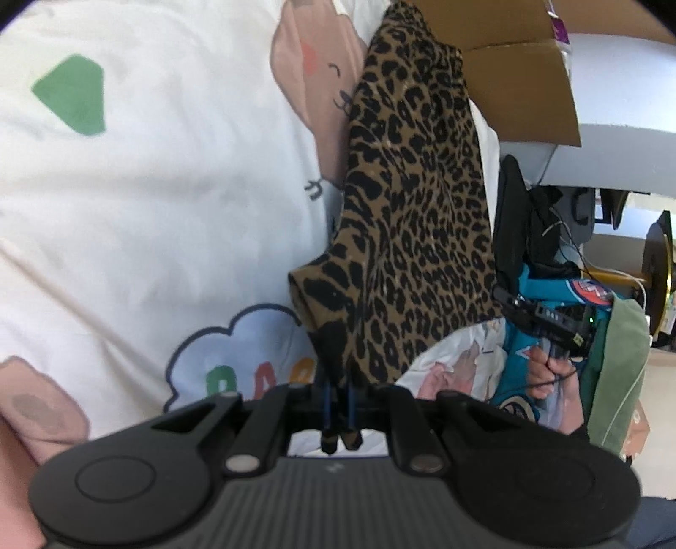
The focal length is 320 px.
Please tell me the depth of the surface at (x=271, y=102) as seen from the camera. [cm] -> 14.6
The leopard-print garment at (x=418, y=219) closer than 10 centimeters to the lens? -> No.
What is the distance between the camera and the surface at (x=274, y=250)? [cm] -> 16.9
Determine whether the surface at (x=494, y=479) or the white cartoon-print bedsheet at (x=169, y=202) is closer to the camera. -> surface at (x=494, y=479)
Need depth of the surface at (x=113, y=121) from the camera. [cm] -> 9.5
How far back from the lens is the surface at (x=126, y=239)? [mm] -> 112
